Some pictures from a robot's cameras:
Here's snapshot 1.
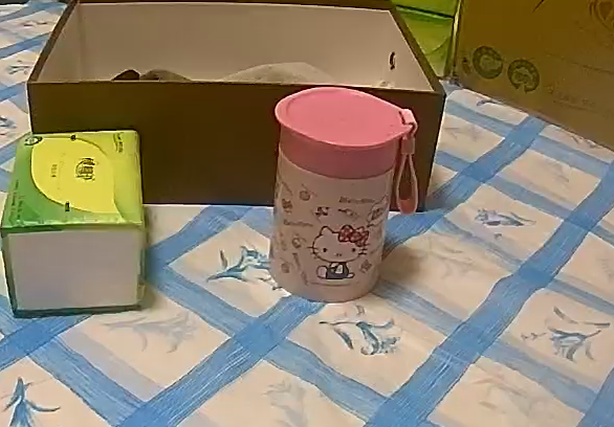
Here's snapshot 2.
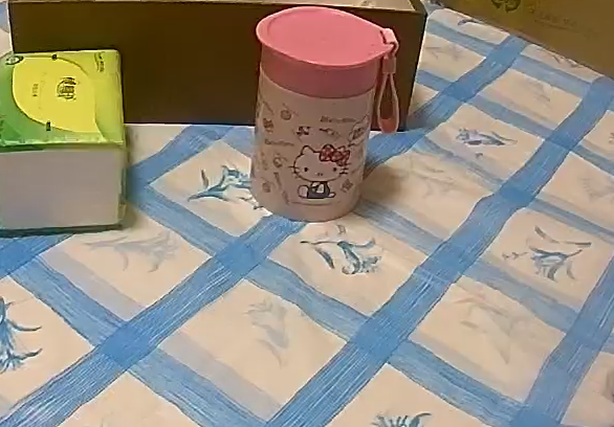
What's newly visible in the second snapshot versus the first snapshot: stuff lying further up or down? down
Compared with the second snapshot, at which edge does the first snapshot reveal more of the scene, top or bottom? top
